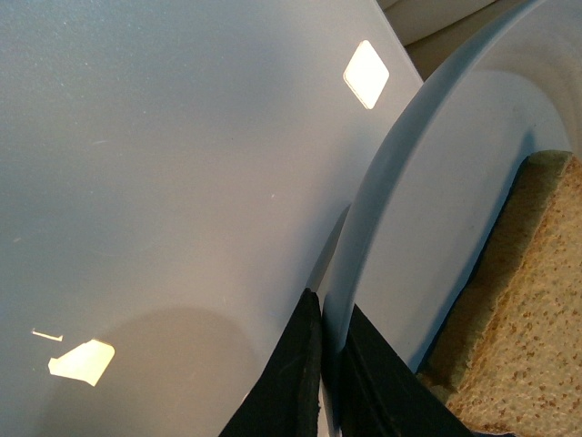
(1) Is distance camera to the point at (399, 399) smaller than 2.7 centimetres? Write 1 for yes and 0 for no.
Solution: 0
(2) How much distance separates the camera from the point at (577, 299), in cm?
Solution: ~14.4 centimetres
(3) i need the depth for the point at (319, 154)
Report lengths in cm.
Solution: ~48.2 centimetres
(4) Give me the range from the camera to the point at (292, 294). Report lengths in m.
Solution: ~0.467 metres
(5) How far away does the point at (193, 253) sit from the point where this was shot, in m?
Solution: ~0.379 metres
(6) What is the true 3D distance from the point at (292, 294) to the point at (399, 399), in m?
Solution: ~0.407 metres
